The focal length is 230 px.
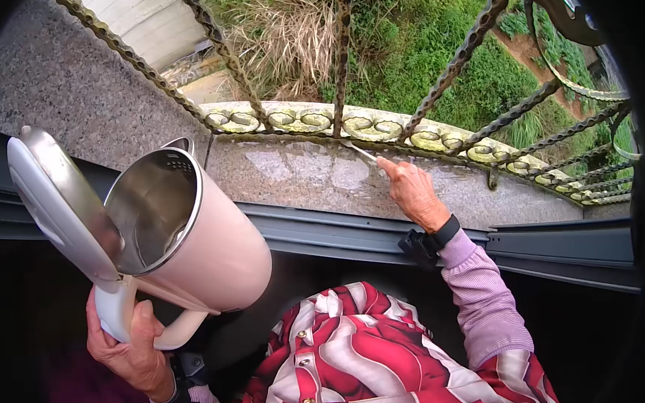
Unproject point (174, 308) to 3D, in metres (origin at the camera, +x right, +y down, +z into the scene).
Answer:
(-0.195, 0.142, 0.234)

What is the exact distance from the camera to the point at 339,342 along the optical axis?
233mm

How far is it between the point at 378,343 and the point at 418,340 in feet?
0.158

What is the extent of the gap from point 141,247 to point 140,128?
0.162m

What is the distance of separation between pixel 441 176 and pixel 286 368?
43.4 centimetres

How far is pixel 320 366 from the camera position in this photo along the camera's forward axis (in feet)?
0.640

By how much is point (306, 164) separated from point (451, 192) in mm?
304

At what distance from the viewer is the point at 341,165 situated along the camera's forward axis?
430 millimetres

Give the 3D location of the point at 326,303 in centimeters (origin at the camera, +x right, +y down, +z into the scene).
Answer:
(0.8, 16.9, 35.4)

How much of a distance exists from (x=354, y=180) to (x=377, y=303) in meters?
0.226

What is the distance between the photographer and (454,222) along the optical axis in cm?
30.3

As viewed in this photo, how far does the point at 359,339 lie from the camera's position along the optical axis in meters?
0.225

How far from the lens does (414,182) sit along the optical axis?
320 mm

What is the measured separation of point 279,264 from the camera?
1309 millimetres

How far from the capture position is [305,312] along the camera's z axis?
14.03 inches

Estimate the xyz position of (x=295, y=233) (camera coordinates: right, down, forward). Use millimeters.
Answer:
(-44, 53, 377)

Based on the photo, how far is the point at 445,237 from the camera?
287mm
